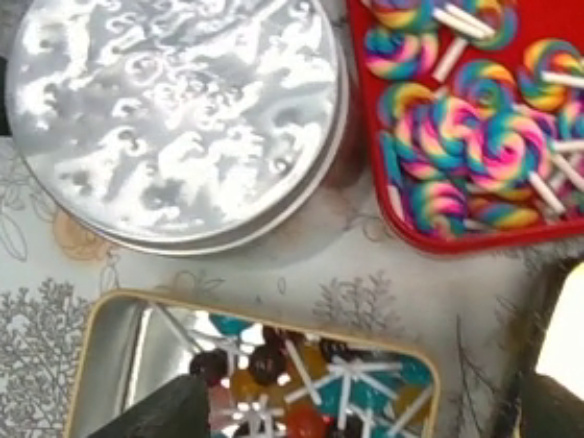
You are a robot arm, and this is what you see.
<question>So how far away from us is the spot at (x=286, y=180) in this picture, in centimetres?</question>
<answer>Roughly 20.1 cm</answer>
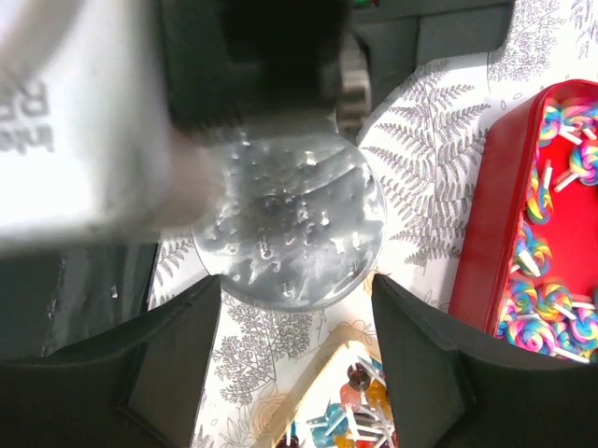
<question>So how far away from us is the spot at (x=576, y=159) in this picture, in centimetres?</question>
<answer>Roughly 24.9 cm</answer>
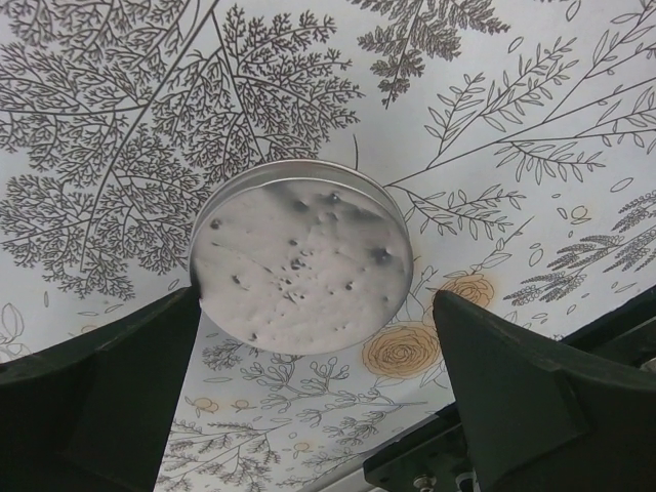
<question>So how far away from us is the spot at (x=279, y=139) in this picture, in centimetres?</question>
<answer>Roughly 13.2 cm</answer>
